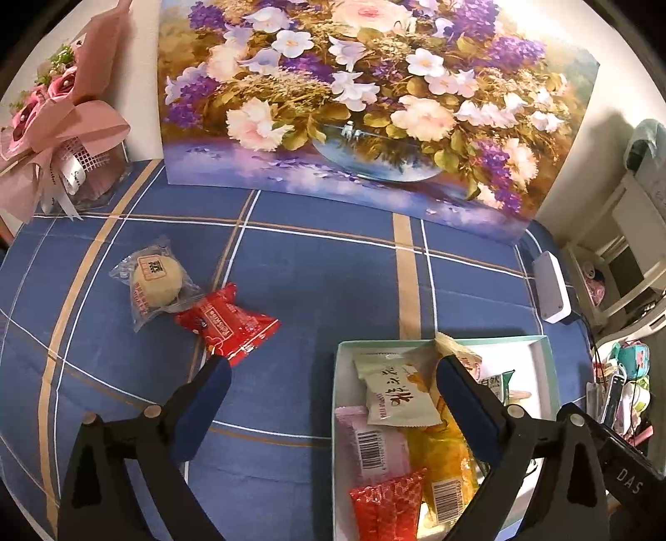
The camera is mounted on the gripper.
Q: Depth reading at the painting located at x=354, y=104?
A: 0.241 metres.
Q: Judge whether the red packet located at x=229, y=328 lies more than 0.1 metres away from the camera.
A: Yes.
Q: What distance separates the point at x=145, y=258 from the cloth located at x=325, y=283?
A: 0.195 metres.
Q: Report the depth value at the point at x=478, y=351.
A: 0.255 metres.
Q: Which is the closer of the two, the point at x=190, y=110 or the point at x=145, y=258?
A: The point at x=145, y=258.
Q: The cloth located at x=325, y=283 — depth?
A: 0.278 metres.
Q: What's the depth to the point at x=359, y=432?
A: 0.176 metres.
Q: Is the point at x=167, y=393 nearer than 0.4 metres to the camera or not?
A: Yes.
